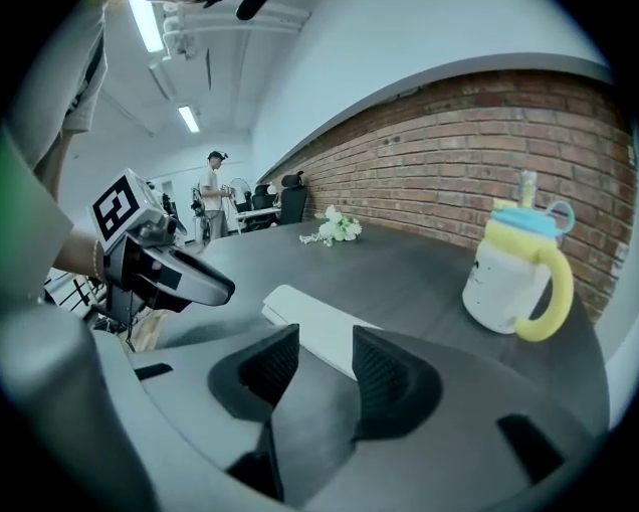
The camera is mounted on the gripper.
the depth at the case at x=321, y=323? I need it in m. It's 0.165 m away.
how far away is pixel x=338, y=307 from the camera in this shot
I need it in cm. It's 22.8 cm away.
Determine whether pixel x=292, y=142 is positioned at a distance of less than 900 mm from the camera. nope
